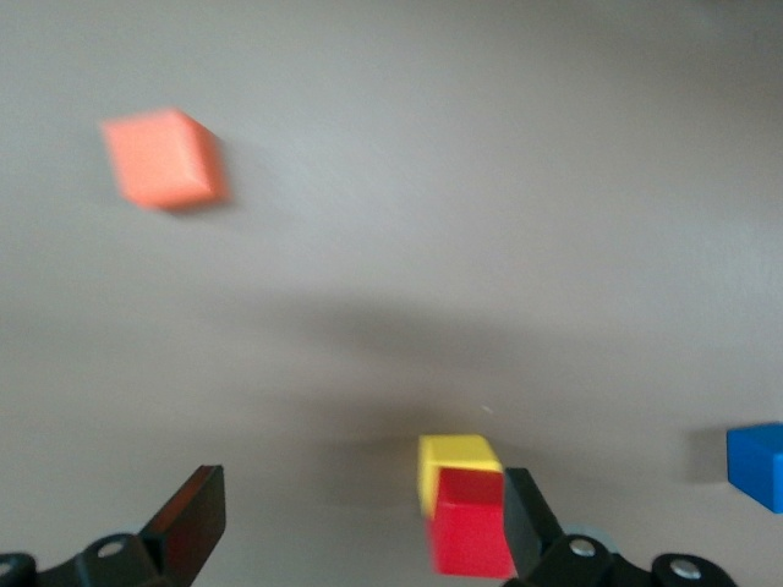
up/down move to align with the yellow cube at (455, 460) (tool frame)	down by 6.9 centimeters
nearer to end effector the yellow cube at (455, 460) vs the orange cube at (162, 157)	the yellow cube
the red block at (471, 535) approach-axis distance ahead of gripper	10.8 centimeters
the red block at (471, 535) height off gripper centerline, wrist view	down by 8.8 centimeters
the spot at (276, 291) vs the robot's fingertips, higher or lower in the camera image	higher
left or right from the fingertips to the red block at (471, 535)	right
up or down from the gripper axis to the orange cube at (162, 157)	up
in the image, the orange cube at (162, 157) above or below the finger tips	above
